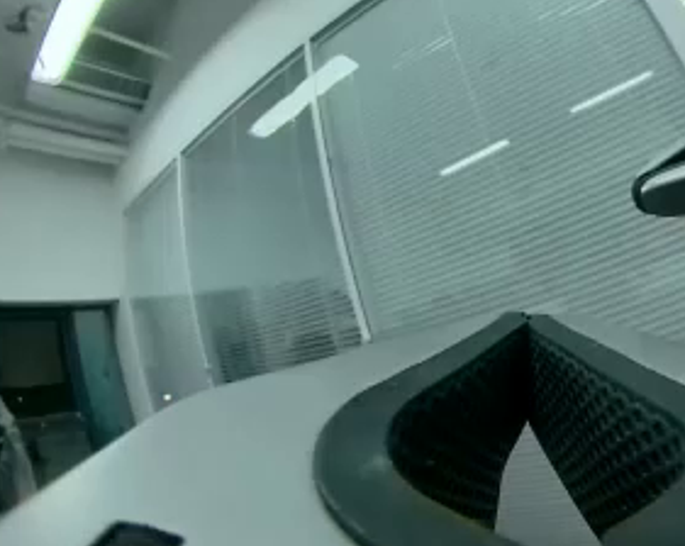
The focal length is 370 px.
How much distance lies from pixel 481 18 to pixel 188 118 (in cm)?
188.2

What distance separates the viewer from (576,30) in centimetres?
70.2

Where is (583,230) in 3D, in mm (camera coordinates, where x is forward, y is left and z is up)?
(804, -593, 75)

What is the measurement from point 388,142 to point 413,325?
60.4 centimetres

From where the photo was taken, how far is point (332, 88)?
1373 mm

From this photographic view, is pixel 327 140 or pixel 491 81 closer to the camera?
pixel 491 81

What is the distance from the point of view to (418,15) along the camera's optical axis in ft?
3.493

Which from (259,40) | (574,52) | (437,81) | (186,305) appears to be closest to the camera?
(574,52)

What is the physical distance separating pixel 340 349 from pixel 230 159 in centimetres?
107.5

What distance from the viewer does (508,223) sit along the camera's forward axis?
951 mm

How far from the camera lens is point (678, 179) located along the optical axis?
0.483 ft

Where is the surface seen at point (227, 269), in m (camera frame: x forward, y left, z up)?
(1.969, 0.553, 0.004)

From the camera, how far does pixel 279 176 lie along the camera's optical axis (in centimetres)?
162.6

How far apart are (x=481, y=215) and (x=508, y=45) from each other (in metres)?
0.529

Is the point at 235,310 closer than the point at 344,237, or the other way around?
the point at 344,237

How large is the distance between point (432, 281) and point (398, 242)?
0.565ft

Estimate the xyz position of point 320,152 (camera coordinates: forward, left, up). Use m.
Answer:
(1.412, 0.100, 0.441)

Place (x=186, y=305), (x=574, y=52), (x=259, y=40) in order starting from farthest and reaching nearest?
(x=186, y=305) > (x=259, y=40) > (x=574, y=52)

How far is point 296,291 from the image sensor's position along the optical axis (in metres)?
1.603

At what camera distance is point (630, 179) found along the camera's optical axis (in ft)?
2.276

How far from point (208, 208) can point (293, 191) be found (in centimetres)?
72.5

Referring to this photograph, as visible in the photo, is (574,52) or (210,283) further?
(210,283)

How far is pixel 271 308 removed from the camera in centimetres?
173.8
